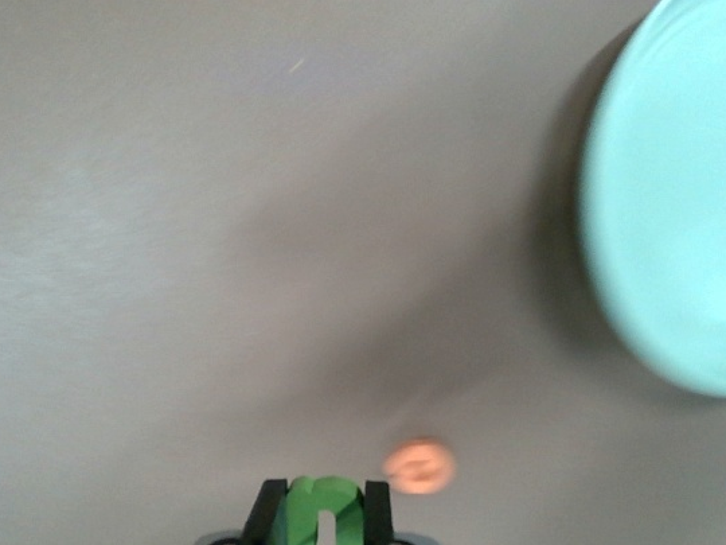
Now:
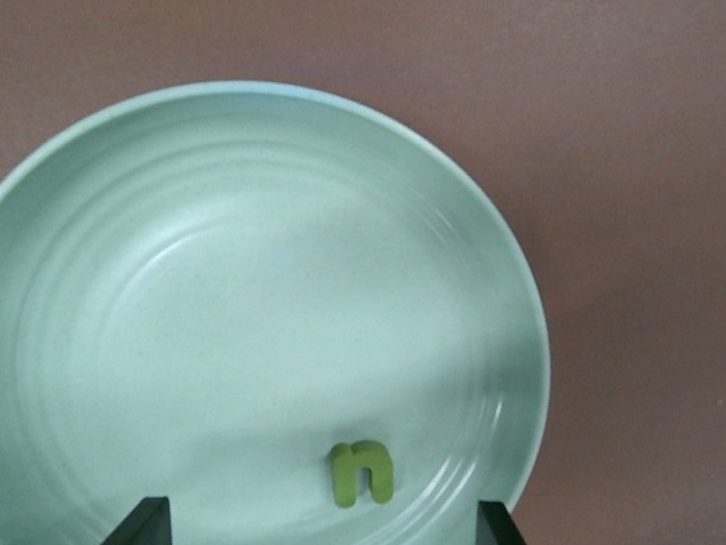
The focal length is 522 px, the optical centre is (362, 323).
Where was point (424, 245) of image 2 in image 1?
out of view
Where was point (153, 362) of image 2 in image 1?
[670, 181]
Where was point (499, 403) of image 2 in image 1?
out of view
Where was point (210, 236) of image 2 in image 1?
[703, 70]
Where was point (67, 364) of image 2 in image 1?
[619, 194]
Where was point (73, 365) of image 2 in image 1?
[622, 194]
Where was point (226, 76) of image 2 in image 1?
out of view
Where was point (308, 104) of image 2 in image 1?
out of view
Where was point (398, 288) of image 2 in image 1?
out of view
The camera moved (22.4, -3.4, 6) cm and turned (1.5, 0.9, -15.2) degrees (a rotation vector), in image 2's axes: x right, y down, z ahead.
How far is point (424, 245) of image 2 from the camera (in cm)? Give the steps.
In image 1: out of view, so can't triangulate
Estimated depth ~ 18.1 cm
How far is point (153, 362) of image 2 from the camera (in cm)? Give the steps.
In image 1: (670, 181)
Lens distortion: small
Without the rotation = (670, 181) rotated by (-1.5, -0.9, 15.2) degrees = (682, 280)
Shift in x = 682 - 153 = 529 px
Pixels from centre = 682 - 362 = 320 px
Depth = (focal length * move right - pixels from centre * move ahead) / shift = (522 * 22.4 - 320 * 6) / 529 = (11692.8 - 1920) / 529 = 9772.8 / 529 = 18.5 cm
